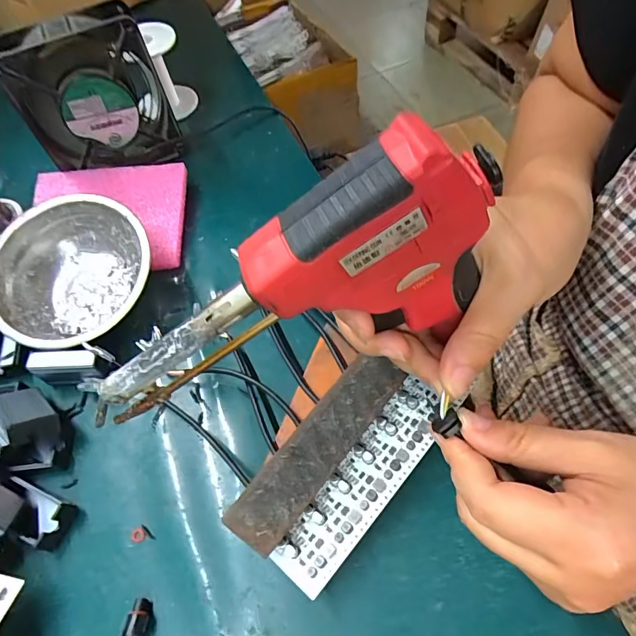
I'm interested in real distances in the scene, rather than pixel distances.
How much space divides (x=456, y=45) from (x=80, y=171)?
198.2 centimetres

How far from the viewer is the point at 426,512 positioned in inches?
10.12

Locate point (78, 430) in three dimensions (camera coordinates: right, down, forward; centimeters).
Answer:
(-17.7, 8.5, 31.2)

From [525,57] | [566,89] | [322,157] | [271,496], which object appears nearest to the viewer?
[271,496]

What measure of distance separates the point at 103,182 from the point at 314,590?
39.5 centimetres

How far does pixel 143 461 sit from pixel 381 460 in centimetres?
16.6

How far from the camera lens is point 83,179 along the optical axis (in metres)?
0.428

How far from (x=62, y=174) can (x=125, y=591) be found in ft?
1.223

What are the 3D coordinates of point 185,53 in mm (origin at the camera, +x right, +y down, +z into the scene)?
(-137, -271, 490)

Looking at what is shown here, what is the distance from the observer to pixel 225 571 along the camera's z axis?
249 millimetres

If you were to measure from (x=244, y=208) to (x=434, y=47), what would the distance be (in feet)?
6.367

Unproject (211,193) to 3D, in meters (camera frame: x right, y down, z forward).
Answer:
(-0.102, -0.117, 0.436)

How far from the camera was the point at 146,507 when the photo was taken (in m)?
0.275

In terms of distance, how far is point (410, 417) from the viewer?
0.271 m

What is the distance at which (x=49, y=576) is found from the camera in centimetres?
25.8

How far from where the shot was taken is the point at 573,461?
0.169 m

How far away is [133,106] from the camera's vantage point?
42.2cm

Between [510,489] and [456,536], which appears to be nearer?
[510,489]

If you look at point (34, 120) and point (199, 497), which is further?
point (34, 120)

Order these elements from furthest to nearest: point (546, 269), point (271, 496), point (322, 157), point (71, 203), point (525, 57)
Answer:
point (525, 57) > point (322, 157) > point (71, 203) > point (271, 496) > point (546, 269)

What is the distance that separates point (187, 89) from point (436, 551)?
1.766ft

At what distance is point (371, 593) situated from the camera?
0.233 metres

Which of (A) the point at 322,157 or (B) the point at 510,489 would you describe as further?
(A) the point at 322,157
